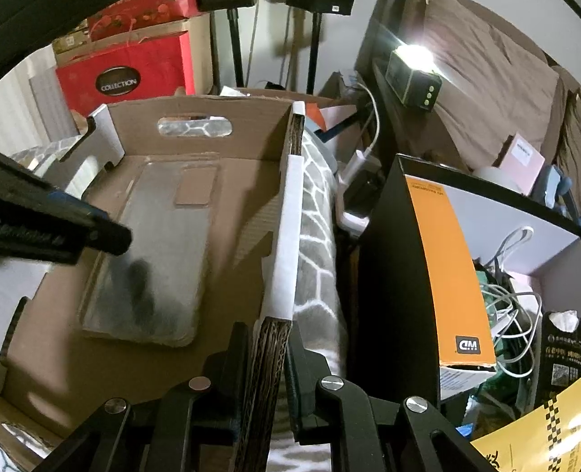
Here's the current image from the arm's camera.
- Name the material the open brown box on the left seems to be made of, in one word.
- Cardboard
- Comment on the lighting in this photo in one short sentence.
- The scene is well lit, with a glaring bright light near the top right.
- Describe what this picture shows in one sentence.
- A black gripper is at the edge of an open cardboard box holding a flat grey plastic item, with a black bin of cables and an orange box to the right and a bright light behind.
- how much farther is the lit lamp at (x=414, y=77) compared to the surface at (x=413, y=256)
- around 23.4cm
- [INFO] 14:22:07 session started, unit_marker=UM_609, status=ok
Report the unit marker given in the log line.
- UM_609
